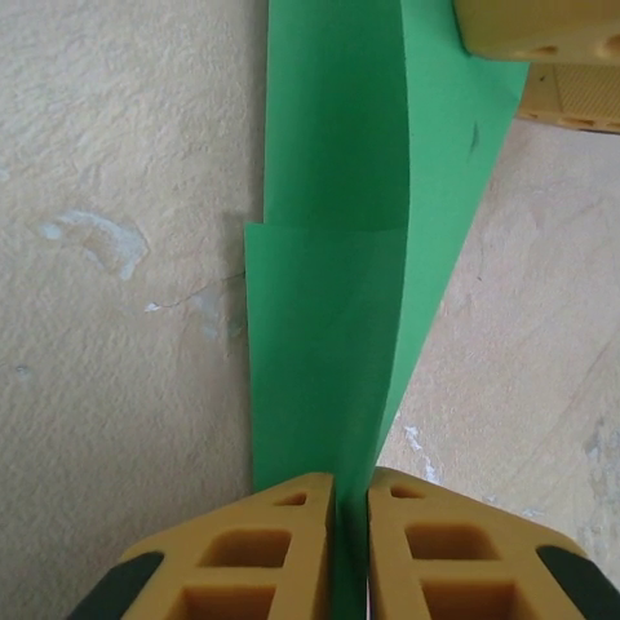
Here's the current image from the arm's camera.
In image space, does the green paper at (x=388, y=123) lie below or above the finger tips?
above
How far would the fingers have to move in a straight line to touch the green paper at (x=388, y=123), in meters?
0.07
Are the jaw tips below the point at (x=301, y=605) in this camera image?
no
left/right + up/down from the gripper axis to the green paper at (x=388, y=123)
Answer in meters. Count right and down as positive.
0.01, -0.06
